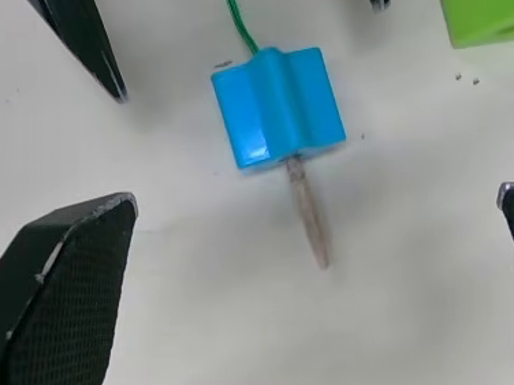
The blue block less wide than 0.07 m? Write 1 for yes and 0 for no.
Answer:
1
What distance is the blue block from the camera at, in metres? Number only.
Answer:
0.152
